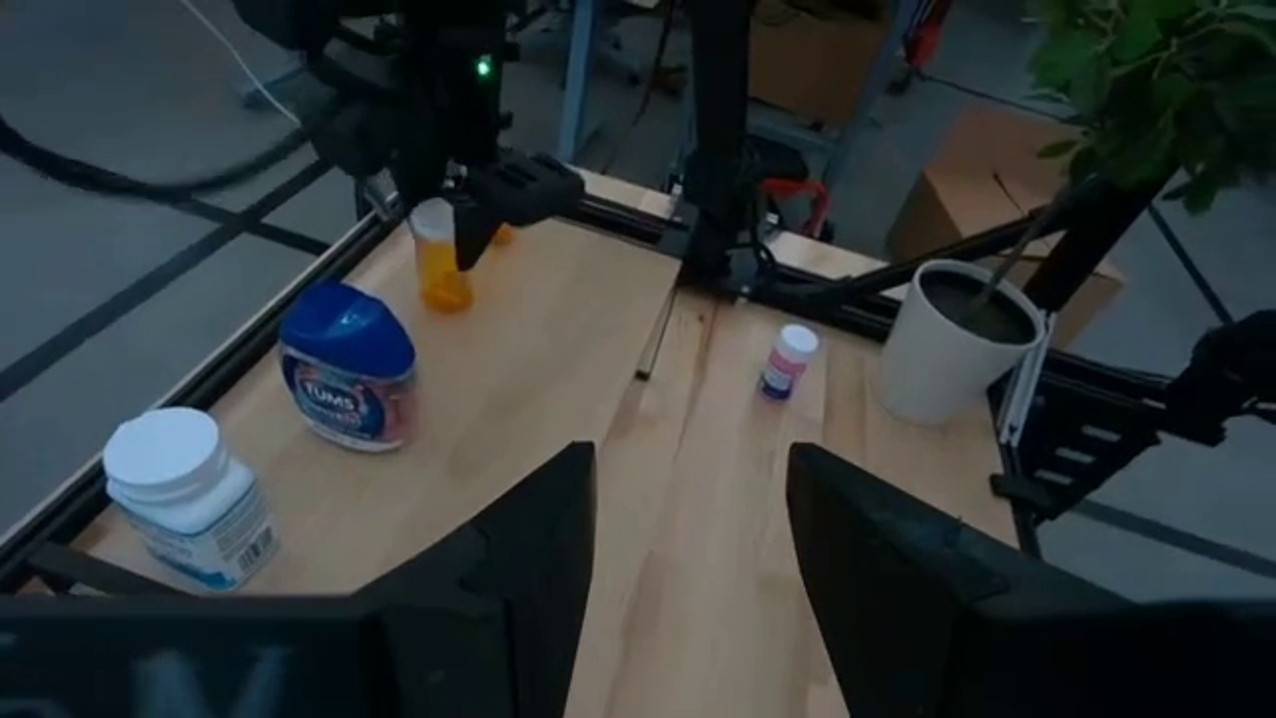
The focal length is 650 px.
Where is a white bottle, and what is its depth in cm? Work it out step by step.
Pixel: (184, 491)
Edges: (139, 533), (238, 463)
Apparent span = √((238 − 139)² + (533 − 463)²) = 121 px
Actual span ≈ 4.9 cm
Depth = focal length × actual span / apparent span = 650 × 4.9 / 121 = 26.3 cm
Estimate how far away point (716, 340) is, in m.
0.733
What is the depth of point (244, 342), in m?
0.568
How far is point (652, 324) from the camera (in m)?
0.495
